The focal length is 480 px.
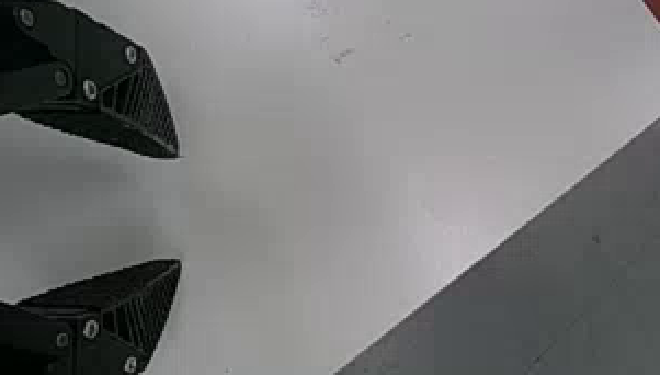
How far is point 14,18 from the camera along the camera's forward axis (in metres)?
0.125

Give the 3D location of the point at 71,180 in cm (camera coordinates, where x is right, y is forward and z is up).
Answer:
(-10.6, 19.9, 0.3)

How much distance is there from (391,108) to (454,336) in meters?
0.990

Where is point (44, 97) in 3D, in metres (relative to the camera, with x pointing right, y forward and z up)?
(-0.077, 0.131, 0.024)

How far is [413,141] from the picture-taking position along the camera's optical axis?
0.886ft

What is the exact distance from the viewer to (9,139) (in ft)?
0.645

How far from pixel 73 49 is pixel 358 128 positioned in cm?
15.0

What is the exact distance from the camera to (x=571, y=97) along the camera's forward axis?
33.5 centimetres

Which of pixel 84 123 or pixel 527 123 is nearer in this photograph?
pixel 84 123

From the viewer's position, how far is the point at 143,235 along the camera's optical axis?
0.201 metres

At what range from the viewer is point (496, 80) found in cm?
31.3

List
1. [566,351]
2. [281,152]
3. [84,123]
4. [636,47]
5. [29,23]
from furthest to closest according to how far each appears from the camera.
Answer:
1. [566,351]
2. [636,47]
3. [281,152]
4. [84,123]
5. [29,23]

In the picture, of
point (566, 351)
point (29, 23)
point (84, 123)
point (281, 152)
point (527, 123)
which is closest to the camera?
point (29, 23)

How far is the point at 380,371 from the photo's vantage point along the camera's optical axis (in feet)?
3.412

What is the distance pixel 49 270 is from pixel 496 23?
12.17 inches

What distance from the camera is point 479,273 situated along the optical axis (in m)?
1.227

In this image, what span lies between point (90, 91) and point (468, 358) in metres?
1.149

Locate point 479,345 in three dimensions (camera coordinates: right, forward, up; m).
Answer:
(0.369, 1.148, -0.390)

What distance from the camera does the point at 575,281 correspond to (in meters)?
1.332

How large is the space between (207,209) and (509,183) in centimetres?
17.8

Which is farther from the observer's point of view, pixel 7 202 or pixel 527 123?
pixel 527 123

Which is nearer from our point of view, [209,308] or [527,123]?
[209,308]

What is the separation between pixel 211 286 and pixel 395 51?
17.7 centimetres
